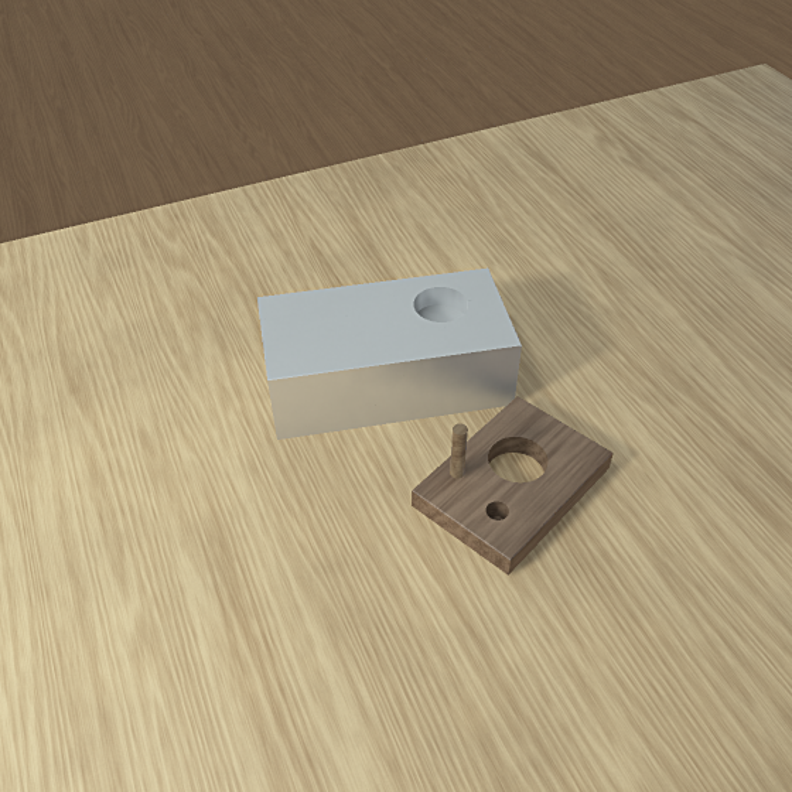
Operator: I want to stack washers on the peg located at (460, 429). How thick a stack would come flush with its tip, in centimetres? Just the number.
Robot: 3.3
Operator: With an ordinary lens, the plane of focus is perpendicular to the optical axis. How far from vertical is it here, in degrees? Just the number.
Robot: 46
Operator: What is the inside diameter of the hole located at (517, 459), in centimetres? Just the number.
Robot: 3.0
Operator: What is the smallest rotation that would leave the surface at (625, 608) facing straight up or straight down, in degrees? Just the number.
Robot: 0
